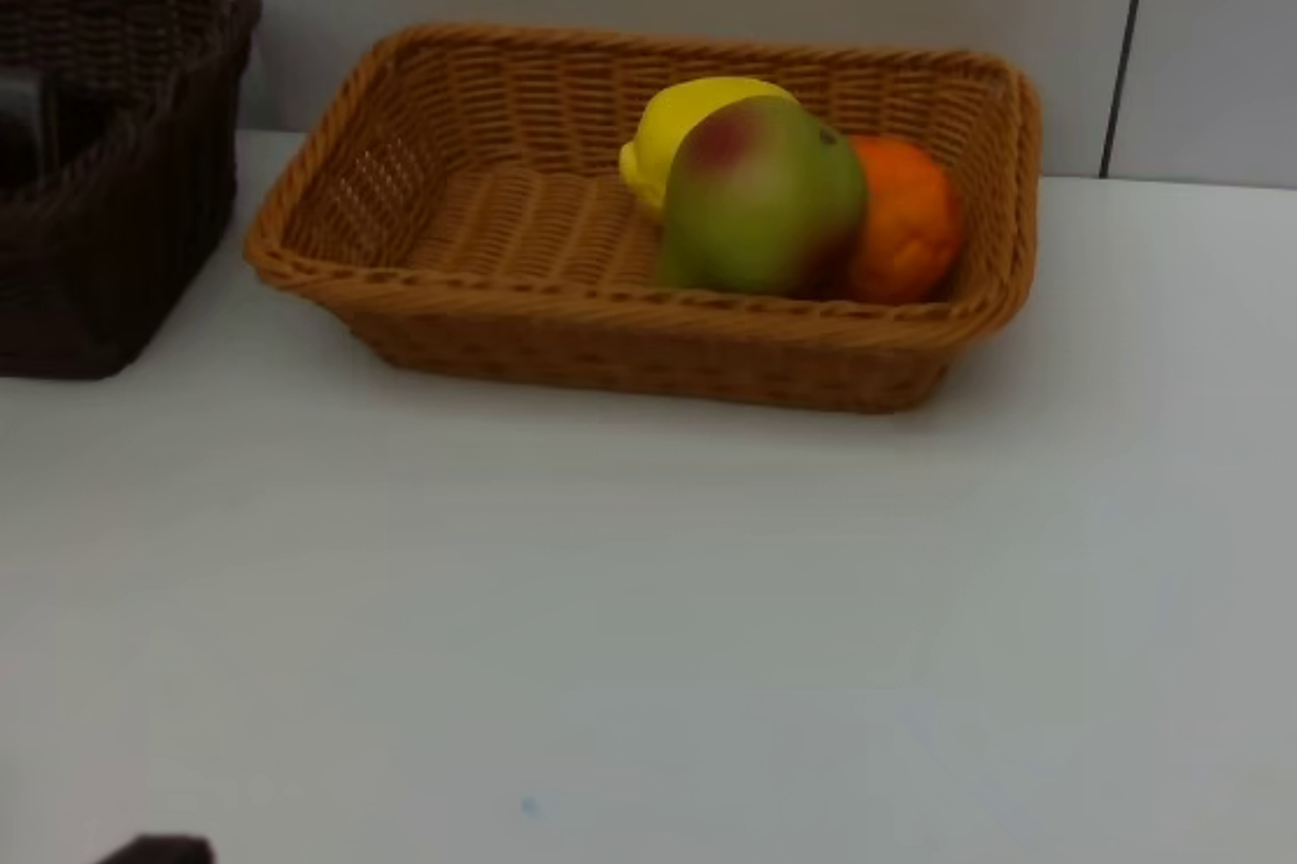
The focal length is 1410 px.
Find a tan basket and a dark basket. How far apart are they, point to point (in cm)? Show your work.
Tan basket: at (469, 327), depth ≈ 55.3 cm
Dark basket: at (117, 213), depth ≈ 55.8 cm
Difference in the image plane ≈ 14.4 cm
Depth difference = 55.8 - 55.3 = 0.5 cm
Distance = sqrt(difference in the image plane^2 + depth difference^2) = sqrt(14.4^2 + 0.5^2) = 14.4 cm
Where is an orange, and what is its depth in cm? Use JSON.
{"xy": [911, 217], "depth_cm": 56.4}
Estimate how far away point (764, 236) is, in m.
0.538
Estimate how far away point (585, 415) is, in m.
0.575
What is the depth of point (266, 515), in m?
0.540
